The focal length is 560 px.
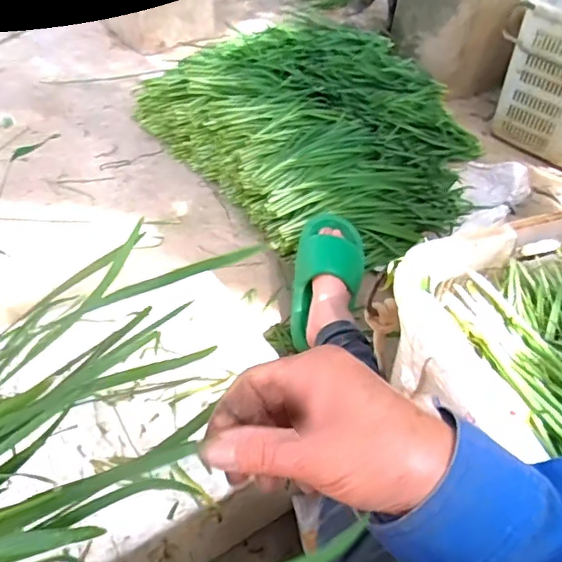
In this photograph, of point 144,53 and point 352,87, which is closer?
point 352,87

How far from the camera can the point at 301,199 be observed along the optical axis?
106.9 centimetres

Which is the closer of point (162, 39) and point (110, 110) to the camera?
point (110, 110)

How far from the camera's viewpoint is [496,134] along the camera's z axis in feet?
4.83

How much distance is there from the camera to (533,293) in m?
0.62

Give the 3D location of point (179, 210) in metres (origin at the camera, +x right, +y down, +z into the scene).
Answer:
(-0.219, -0.151, 1.199)

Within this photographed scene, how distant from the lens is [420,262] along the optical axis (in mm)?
620

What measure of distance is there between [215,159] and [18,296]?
0.47 metres

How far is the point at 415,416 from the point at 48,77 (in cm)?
152.6

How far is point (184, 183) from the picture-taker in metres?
1.26

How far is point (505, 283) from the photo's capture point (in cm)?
63.7

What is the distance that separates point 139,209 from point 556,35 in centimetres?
96.7

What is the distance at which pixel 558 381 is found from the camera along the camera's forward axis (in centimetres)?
54.3

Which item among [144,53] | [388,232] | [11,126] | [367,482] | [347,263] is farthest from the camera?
[144,53]

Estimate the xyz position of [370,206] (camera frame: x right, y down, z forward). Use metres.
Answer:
(0.179, -0.150, 1.112)

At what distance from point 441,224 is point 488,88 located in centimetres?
62.8

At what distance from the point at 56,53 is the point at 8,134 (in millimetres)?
321

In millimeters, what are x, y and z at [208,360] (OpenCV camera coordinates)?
(-95, 104, 733)

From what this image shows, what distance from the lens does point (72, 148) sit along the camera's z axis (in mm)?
1306

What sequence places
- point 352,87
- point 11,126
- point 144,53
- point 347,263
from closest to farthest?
point 347,263
point 352,87
point 11,126
point 144,53

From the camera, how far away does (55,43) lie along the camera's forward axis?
5.148 feet

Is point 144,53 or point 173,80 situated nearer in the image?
point 173,80

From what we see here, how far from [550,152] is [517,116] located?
12.1 cm
